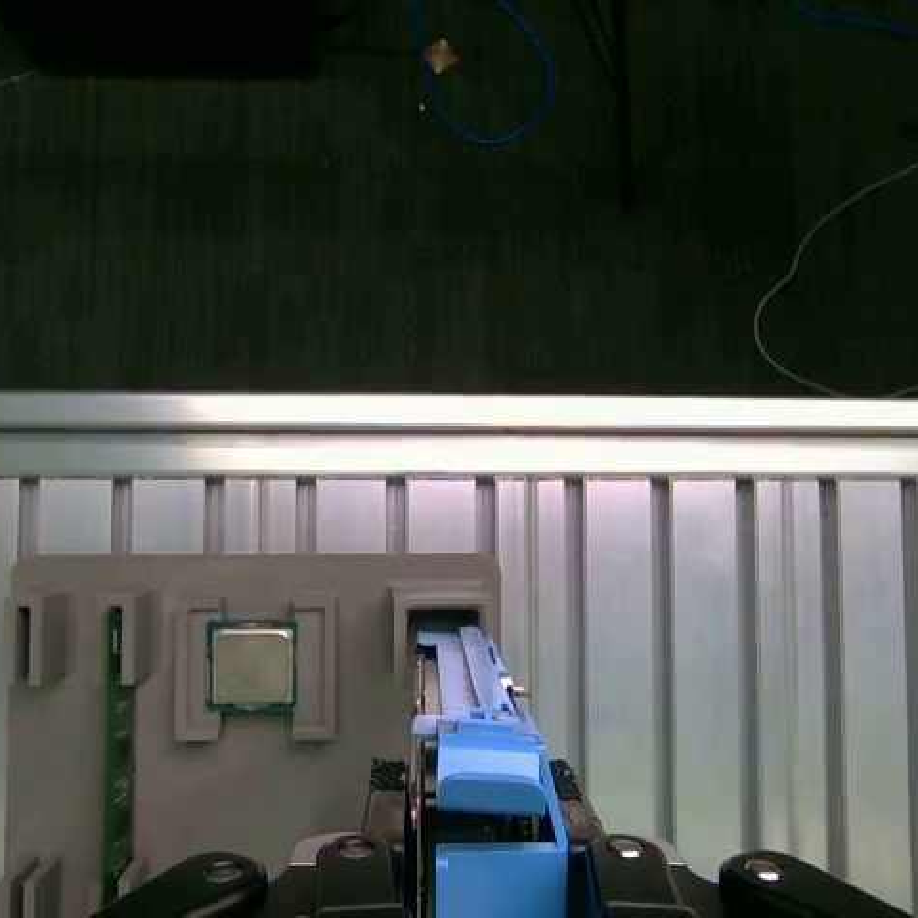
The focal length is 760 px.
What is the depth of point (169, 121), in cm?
115.3
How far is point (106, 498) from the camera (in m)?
0.329
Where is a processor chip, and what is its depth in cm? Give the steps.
Pixel: (251, 655)
Endpoints: (251, 622), (251, 712)
Size in pixels = 712 - 622 = 90 px
Actual size ≈ 3.7 cm
Distance from the camera = focal length * actual size / size in pixels = 760 * 3.7 / 90 = 31.2 cm
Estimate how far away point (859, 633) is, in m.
0.348
